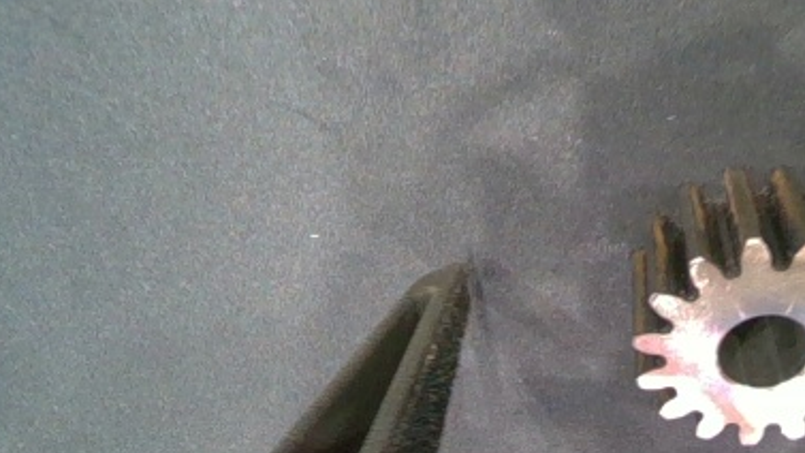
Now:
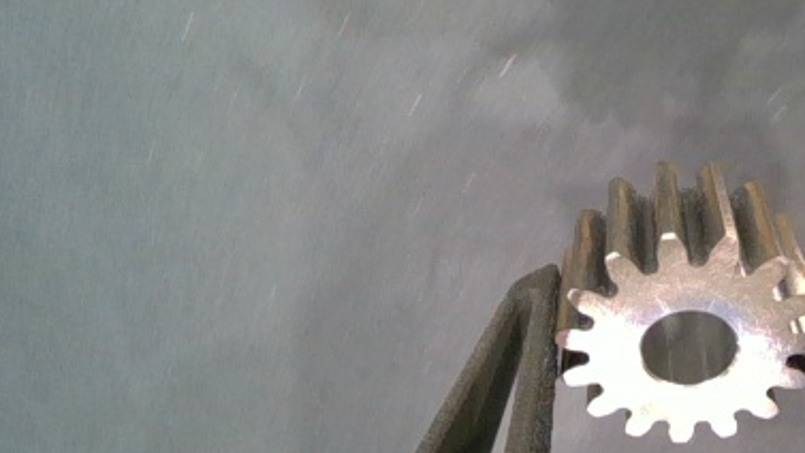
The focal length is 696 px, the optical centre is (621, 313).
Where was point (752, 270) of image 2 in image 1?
moved
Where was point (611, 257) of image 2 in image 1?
moved
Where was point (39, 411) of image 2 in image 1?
out of view
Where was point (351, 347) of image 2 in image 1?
hidden
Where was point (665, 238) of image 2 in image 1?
moved
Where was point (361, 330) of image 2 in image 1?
hidden
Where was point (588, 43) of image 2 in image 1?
out of view
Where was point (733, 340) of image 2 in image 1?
moved
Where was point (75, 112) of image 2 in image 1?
out of view
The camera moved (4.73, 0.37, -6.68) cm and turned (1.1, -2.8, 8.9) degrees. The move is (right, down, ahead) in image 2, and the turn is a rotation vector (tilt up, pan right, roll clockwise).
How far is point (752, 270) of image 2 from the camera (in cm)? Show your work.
Same point in image 1: it moved, so can't triangulate
Estimated depth ≈ 10.1 cm
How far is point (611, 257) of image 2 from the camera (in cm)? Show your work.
Same point in image 1: it moved, so can't triangulate
Estimated depth ≈ 10.0 cm
